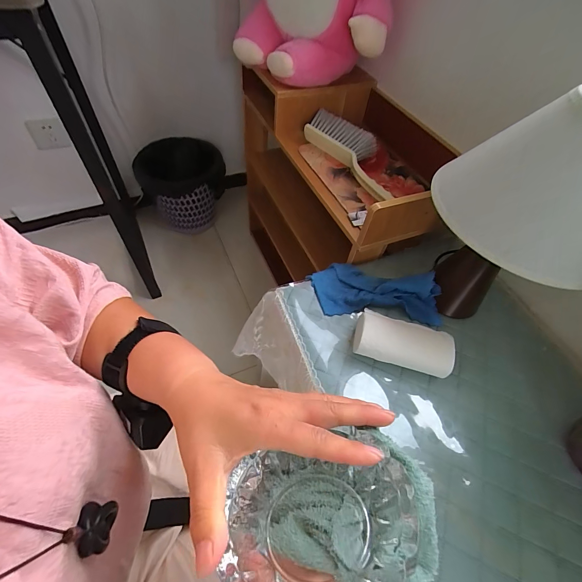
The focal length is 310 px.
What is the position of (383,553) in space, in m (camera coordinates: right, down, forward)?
(0.050, 0.142, 0.166)

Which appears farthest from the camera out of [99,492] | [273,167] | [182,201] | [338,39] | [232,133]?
[232,133]

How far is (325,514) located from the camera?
0.196m

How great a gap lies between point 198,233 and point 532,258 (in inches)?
44.59

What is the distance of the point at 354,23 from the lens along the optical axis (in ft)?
1.764

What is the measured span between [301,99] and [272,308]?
0.476 m

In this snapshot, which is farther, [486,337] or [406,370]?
[486,337]

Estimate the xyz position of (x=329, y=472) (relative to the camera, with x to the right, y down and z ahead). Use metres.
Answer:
(0.027, 0.130, 0.220)

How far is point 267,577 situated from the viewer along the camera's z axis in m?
0.167

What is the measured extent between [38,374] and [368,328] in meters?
0.345

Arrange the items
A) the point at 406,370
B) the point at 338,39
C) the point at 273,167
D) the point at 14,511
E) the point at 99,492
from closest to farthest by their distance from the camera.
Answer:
the point at 14,511 < the point at 99,492 < the point at 406,370 < the point at 338,39 < the point at 273,167

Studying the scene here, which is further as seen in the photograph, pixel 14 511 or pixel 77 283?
pixel 77 283

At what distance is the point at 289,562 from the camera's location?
180 millimetres

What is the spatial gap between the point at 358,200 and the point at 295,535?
1.674ft

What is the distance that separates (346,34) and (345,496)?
0.754 meters

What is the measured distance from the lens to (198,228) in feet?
3.983

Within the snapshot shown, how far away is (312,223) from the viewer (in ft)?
2.747

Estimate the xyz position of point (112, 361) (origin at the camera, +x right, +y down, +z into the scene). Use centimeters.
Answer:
(-15.6, 6.2, 26.9)

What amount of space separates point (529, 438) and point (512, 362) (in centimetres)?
10.8

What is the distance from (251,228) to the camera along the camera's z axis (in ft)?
4.052

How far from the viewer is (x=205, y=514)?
167 millimetres

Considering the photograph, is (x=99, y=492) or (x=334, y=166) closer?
(x=99, y=492)

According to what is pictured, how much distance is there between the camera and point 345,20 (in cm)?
56.7
